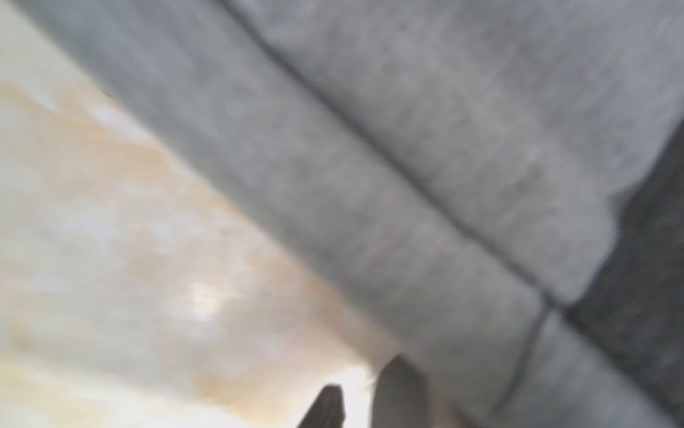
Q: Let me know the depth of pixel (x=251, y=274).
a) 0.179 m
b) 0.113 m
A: b
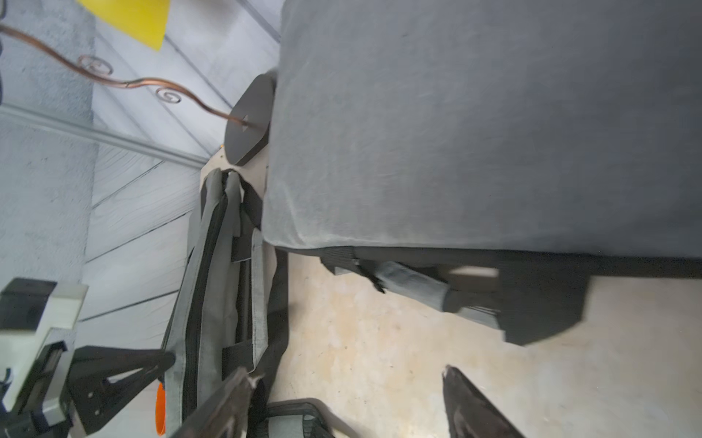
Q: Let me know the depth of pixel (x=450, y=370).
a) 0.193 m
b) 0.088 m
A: b
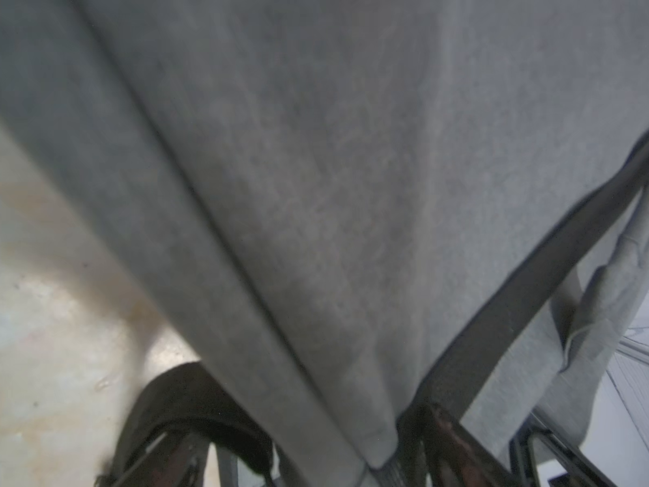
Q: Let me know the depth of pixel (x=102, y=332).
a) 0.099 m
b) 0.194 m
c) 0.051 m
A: a
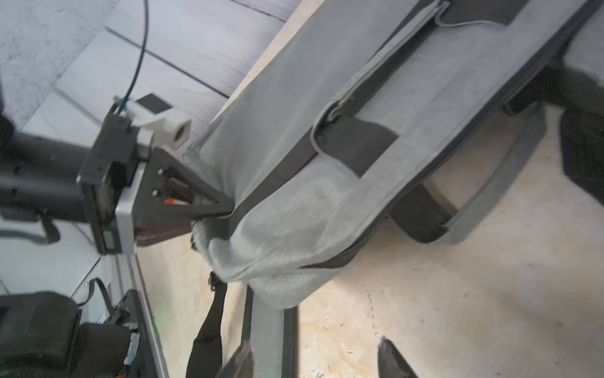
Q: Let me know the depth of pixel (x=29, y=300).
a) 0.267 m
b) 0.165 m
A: a
